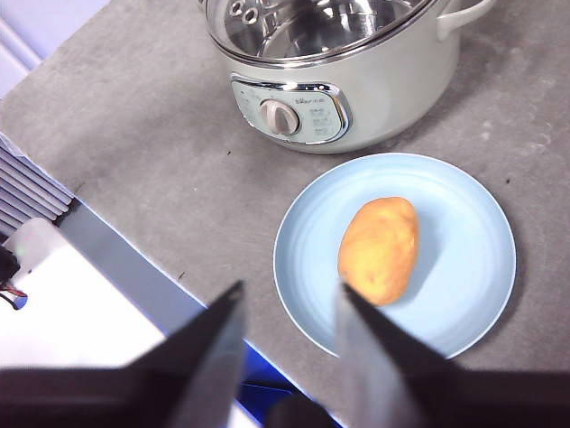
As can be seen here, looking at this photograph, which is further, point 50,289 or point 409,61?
point 50,289

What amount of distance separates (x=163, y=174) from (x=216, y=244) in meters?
0.134

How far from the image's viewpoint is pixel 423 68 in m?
0.355

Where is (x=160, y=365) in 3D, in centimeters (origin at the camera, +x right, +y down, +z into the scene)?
(-2.4, 2.9, 8.0)

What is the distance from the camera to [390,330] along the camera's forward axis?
0.096 meters

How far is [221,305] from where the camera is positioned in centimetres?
10.9

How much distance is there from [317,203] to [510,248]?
17.3 cm

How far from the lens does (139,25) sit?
702mm

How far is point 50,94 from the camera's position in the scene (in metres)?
0.678

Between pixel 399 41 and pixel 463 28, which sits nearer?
pixel 399 41

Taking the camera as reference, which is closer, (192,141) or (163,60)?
(192,141)

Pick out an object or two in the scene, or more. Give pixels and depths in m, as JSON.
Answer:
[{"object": "steamer", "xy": [392, 97], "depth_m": 0.361}, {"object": "potato", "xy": [379, 250], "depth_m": 0.313}]

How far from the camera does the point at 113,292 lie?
44.8cm

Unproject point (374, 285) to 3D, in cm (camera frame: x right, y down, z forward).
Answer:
(6.9, 5.5, 31.3)

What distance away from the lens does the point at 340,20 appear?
1.545ft

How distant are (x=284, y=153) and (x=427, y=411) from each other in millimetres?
413

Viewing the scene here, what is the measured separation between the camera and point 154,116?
0.568m

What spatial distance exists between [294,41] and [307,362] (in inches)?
13.38
